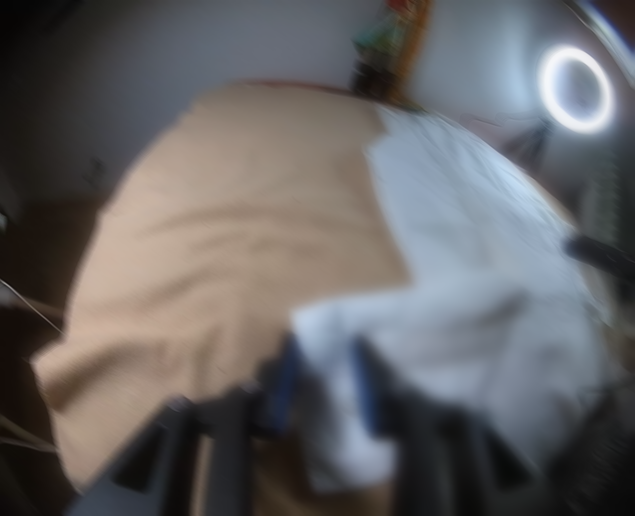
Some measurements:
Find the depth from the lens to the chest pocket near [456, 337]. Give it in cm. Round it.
Roughly 12 cm
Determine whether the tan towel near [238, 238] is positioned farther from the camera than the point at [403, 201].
No
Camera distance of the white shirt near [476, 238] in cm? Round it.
Roughly 19 cm
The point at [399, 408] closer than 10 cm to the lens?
Yes
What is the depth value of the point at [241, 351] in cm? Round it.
Roughly 11 cm
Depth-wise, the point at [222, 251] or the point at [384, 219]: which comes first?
The point at [222, 251]
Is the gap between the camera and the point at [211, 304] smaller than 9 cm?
No
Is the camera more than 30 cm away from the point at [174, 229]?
No
